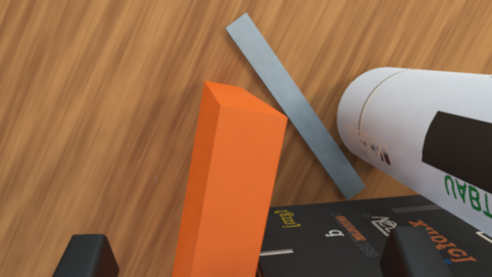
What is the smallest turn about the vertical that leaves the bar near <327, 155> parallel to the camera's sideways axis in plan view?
54 deg
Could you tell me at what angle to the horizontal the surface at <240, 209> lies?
0 deg
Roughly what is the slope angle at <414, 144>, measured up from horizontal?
90 deg
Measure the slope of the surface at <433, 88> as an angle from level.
90 deg
